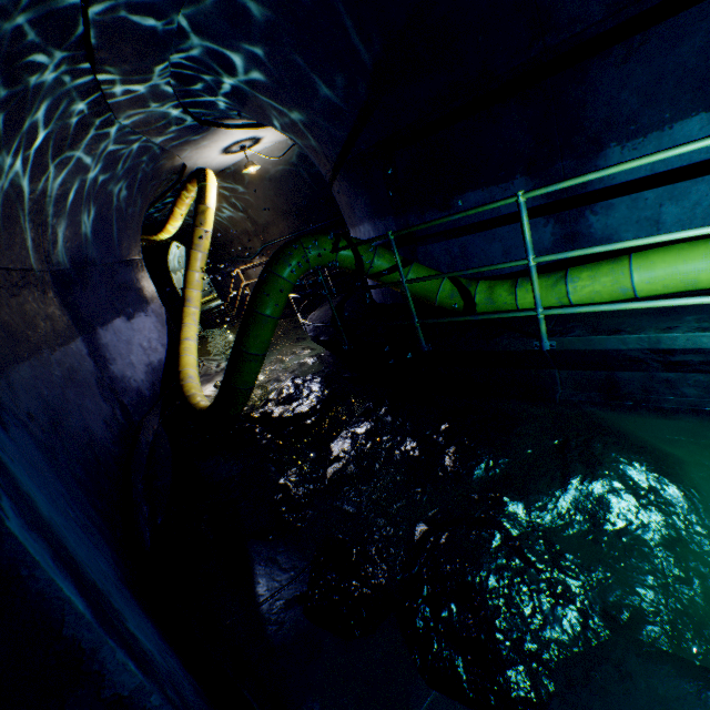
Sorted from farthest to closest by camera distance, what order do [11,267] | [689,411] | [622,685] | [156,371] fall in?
[156,371] → [11,267] → [689,411] → [622,685]

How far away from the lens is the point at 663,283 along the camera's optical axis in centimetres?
294

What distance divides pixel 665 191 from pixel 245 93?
5016 mm

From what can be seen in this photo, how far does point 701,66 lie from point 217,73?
491 centimetres

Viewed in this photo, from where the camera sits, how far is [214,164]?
8.74 metres

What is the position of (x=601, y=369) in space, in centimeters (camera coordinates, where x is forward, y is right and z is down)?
(317, 221, 13)

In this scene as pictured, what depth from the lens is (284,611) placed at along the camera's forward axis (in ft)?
7.90

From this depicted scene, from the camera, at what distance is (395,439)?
12.6 ft

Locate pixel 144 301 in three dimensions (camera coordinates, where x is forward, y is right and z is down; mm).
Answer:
(7336, -4344, -1112)

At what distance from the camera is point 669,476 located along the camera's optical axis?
2422 millimetres

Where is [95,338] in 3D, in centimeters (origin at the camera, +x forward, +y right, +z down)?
(550, -401, -25)

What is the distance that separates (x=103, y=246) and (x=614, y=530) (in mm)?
8007

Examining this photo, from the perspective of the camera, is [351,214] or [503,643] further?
[351,214]

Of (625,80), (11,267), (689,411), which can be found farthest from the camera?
(11,267)

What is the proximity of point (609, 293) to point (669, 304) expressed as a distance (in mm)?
818

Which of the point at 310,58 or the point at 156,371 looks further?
the point at 156,371

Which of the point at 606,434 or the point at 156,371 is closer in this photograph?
the point at 606,434

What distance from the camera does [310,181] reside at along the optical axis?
1051cm

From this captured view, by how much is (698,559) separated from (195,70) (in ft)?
21.7

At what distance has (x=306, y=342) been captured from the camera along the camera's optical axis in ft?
28.1

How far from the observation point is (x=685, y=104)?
9.47ft

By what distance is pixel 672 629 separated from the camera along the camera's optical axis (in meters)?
1.84

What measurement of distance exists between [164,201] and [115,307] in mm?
5766
